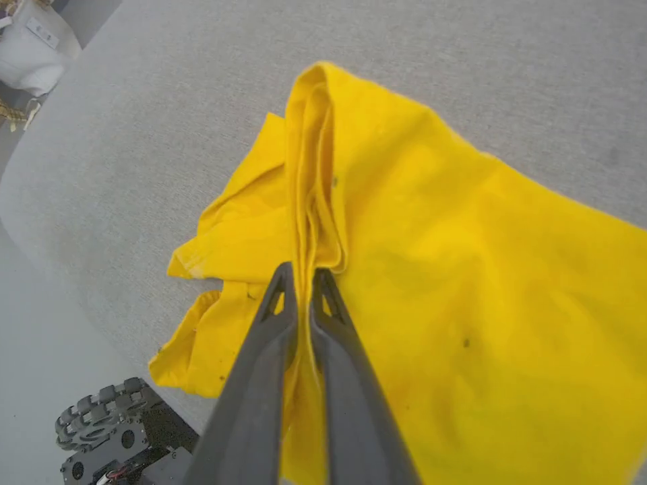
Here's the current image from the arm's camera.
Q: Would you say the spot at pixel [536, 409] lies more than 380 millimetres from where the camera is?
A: no
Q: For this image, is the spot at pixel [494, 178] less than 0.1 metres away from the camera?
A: no
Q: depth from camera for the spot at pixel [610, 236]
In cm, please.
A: around 17.0 centimetres
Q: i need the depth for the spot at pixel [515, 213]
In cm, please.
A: around 17.9 centimetres
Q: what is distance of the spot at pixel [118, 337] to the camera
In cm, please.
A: around 25.8 centimetres
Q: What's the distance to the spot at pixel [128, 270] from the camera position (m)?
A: around 0.273 metres
